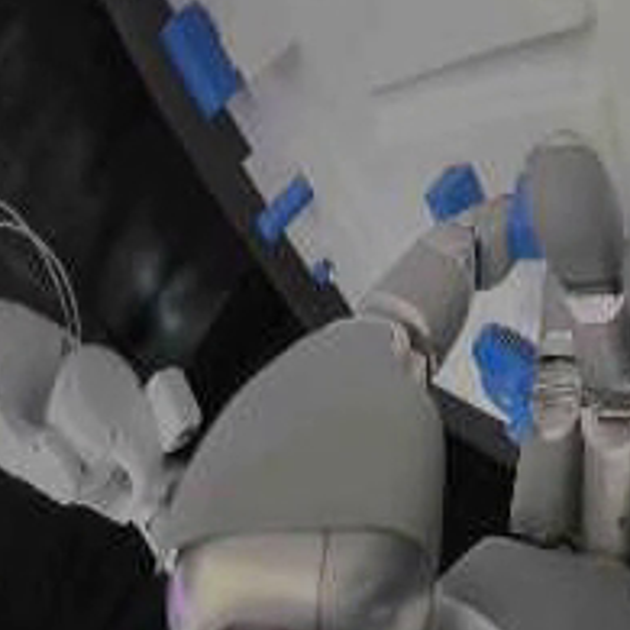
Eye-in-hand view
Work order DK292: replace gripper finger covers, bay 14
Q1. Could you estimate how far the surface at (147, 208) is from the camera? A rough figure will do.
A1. about 0.86 m

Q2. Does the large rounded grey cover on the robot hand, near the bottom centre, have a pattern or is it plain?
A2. It is plain grey, with no printed pattern.

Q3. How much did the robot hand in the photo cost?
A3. Can't tell from the photo

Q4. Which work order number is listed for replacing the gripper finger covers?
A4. DK292

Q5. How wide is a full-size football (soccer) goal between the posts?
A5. A full-size football goal is 7.32 metres (8 yards) wide.

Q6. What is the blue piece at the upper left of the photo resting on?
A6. The dark edge of the pale surface

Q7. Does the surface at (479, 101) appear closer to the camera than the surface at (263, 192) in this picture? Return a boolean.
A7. true

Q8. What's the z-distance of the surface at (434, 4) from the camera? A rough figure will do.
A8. about 0.12 m

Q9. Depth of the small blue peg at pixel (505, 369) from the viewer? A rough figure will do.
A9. about 0.21 m

